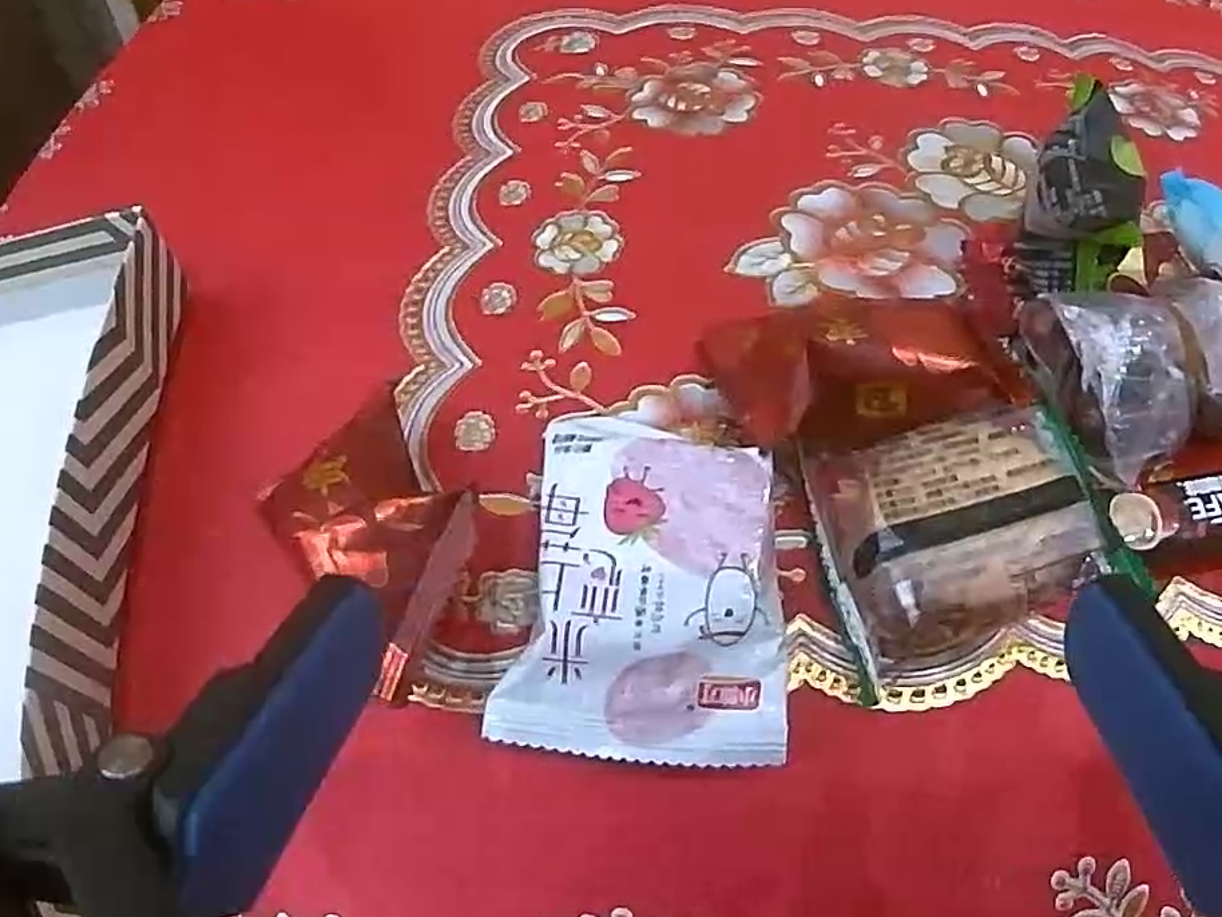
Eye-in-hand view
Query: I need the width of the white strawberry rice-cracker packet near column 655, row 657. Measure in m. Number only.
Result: 0.051
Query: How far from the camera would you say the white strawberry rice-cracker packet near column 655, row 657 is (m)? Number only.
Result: 0.158
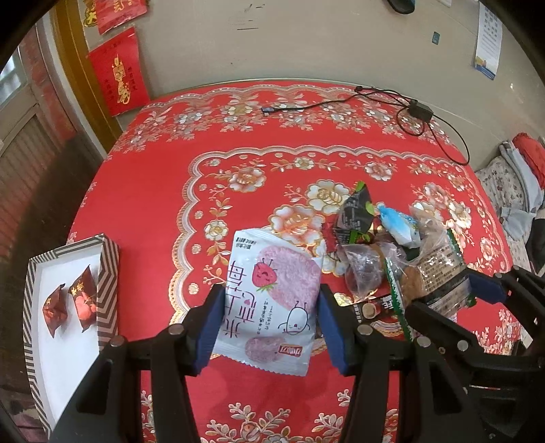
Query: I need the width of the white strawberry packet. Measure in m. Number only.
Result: 0.048
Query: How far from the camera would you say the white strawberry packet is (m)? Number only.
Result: 0.100
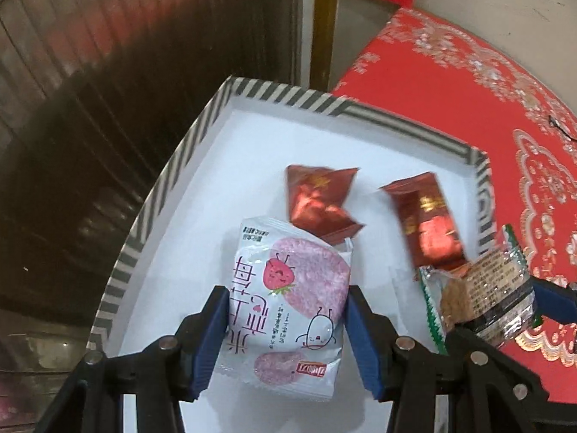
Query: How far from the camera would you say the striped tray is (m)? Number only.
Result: 0.189
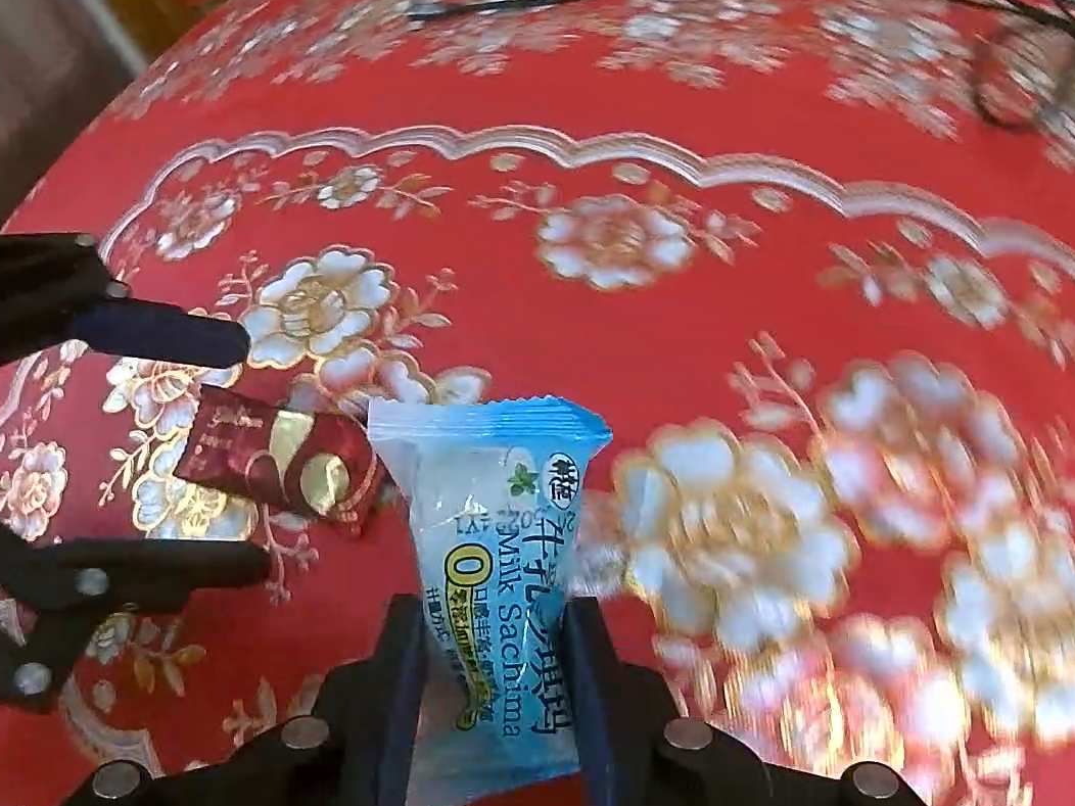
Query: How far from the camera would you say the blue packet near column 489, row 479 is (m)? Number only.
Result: 0.111
